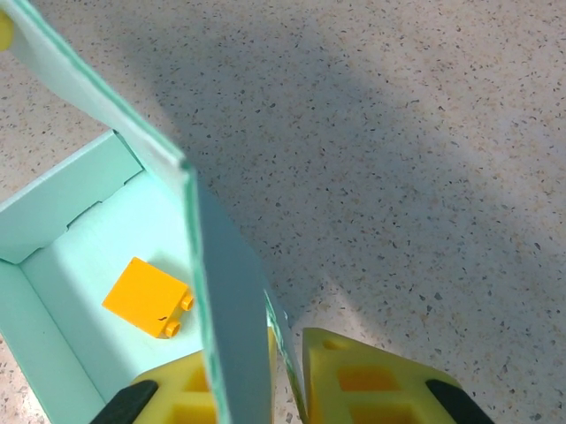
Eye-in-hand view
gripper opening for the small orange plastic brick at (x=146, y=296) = 0.041 m
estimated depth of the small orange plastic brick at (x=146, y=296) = 0.190 m
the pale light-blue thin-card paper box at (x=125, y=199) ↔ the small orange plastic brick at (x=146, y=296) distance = 0.076 m
